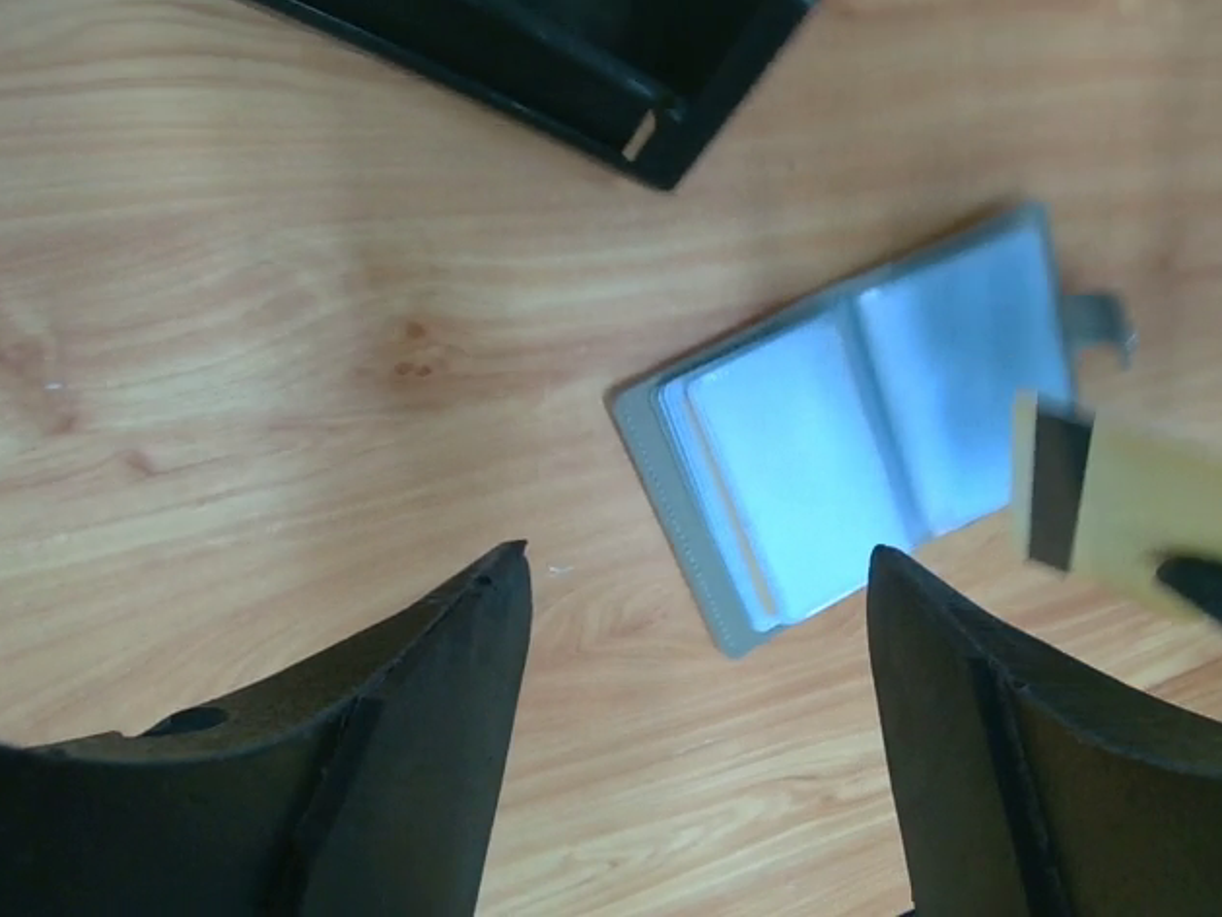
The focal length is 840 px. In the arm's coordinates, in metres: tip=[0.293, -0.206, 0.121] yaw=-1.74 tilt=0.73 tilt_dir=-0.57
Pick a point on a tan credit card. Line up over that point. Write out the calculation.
Tan credit card: pixel (1133, 494)
Where the gripper would land: (571, 431)
Error right in the picture ≈ 0.115 m
Error up in the picture ≈ -0.002 m
Picture right, in the arm's axes = (cos(yaw), sin(yaw)) = (cos(-1.74), sin(-1.74)) = (-0.168, -0.986)
Picture up, in the arm's axes = (-sin(yaw), cos(yaw)) = (0.986, -0.168)
Move = error right * picture right + error up * picture up = 0.115 * (-0.168, -0.986) + (-0.002) * (0.986, -0.168) = (-0.021, -0.113) m
Target = tip + move = (0.293, -0.206) + (-0.021, -0.113) = (0.272, -0.319) m
Length of the move = sqrt((-0.021)^2 + (-0.113)^2) = 0.115 m
Already lined up (within 0.02 m)? 0.115 >= 0.02, so no
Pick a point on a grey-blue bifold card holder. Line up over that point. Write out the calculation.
Grey-blue bifold card holder: pixel (818, 436)
Where the gripper would land: (571, 431)
Error right in the picture ≈ 0.079 m
Error up in the picture ≈ -0.004 m
Picture right, in the arm's axes = (cos(yaw), sin(yaw)) = (cos(-1.74), sin(-1.74)) = (-0.168, -0.986)
Picture up, in the arm's axes = (-sin(yaw), cos(yaw)) = (0.986, -0.168)
Move = error right * picture right + error up * picture up = 0.079 * (-0.168, -0.986) + (-0.004) * (0.986, -0.168) = (-0.017, -0.077) m
Target = tip + move = (0.293, -0.206) + (-0.017, -0.077) = (0.276, -0.283) m
Length of the move = sqrt((-0.017)^2 + (-0.077)^2) = 0.079 m
Already lined up (within 0.02 m)? 0.079 >= 0.02, so no
